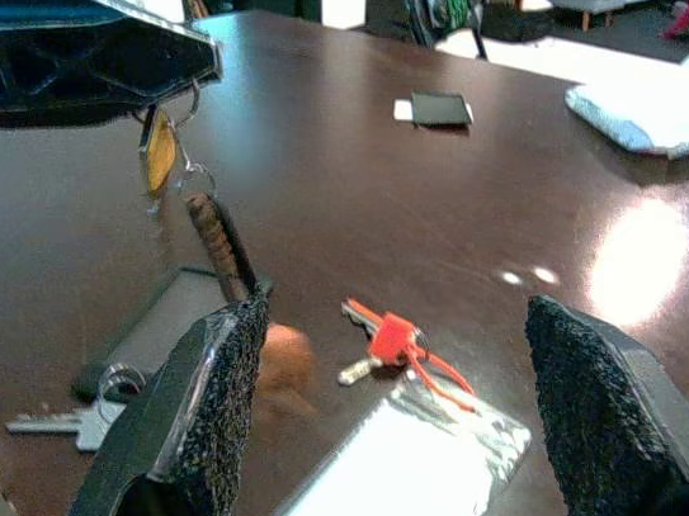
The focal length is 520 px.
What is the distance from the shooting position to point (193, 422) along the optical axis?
73mm

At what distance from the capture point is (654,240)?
0.36m

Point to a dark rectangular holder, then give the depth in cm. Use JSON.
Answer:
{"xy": [152, 325], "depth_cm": 28.2}

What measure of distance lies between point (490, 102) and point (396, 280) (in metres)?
0.35

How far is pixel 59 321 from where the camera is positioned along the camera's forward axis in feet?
0.93

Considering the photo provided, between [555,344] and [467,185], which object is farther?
[467,185]

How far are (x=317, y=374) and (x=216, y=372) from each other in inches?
7.03

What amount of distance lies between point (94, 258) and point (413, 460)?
24.9 centimetres

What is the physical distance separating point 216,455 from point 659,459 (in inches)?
2.39

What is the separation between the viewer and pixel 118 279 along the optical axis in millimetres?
322

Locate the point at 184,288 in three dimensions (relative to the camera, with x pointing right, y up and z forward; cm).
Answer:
(-9.7, -1.8, 31.3)

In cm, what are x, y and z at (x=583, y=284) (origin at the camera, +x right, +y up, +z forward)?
(15.0, -1.7, 32.1)

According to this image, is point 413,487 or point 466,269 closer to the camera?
point 413,487

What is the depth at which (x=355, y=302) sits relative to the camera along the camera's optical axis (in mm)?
304

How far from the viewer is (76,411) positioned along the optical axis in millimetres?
229

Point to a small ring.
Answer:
[190,105]

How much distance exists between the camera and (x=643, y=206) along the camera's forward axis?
398 millimetres

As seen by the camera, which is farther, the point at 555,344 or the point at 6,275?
the point at 6,275

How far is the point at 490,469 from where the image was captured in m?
0.21
